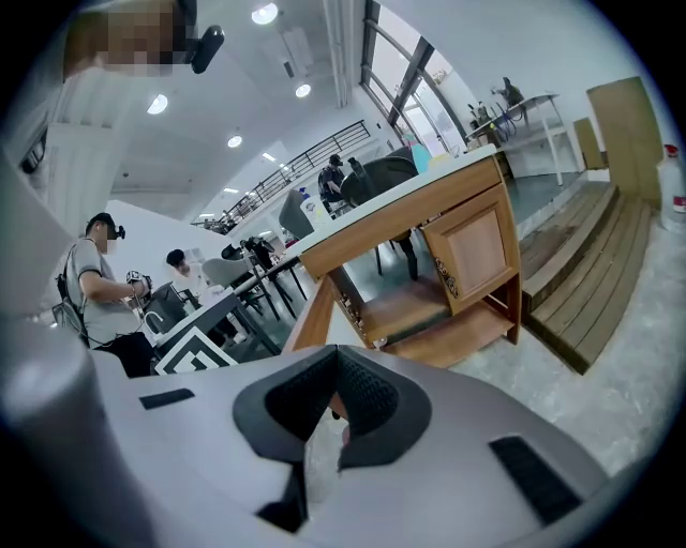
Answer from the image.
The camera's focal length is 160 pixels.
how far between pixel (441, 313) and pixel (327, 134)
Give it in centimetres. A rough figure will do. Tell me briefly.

Just about 719 centimetres.

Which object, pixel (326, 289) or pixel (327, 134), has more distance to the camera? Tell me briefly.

That's pixel (327, 134).

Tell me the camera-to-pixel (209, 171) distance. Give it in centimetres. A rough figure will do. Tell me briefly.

It's roughly 467 centimetres from the lens.

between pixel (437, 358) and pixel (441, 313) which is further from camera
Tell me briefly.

Pixel (437, 358) is more distant.

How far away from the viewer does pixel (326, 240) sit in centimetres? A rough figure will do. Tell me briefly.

Its depth is about 37 centimetres.

